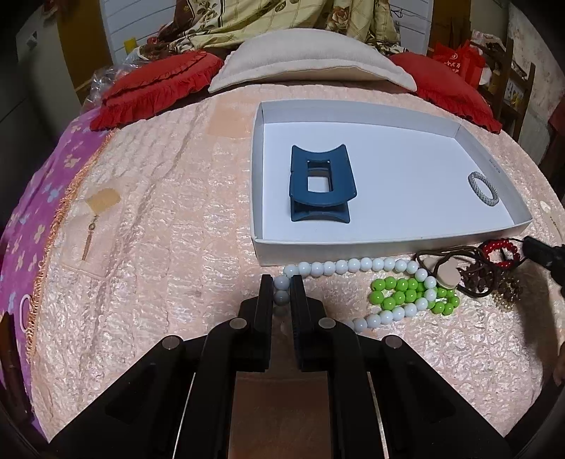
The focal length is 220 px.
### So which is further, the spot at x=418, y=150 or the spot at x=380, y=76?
spot at x=380, y=76

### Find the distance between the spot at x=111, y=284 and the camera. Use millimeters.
138

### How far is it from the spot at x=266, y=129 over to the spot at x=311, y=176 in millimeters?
105

